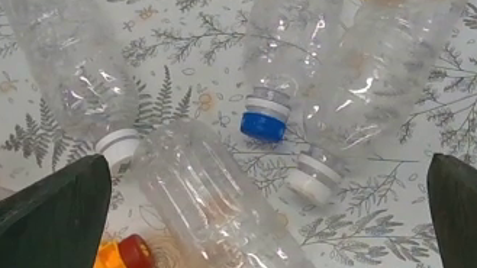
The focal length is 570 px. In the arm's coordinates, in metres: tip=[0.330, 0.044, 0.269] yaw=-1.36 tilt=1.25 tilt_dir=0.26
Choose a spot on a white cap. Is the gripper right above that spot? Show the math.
White cap: at (119, 145)
Spot straight below the gripper: (330, 261)
Offset right in the image ~ -0.138 m
Offset up in the image ~ 0.071 m
Image right, in the arm's axes = (cos(yaw), sin(yaw)) = (cos(-1.36), sin(-1.36)) = (0.209, -0.978)
Image up, in the arm's axes = (-sin(yaw), cos(yaw)) = (0.978, 0.209)
Move = offset right * image right + offset up * image up = -0.138 * (0.209, -0.978) + 0.071 * (0.978, 0.209) = (0.041, 0.150) m
Goal = tip + move = (0.330, 0.044) + (0.041, 0.150) = (0.371, 0.194) m
Distance to move = sqrt(0.041**2 + 0.150**2) = 0.156 m
Lined up (within 0.02 m)? 0.156 >= 0.02, so no
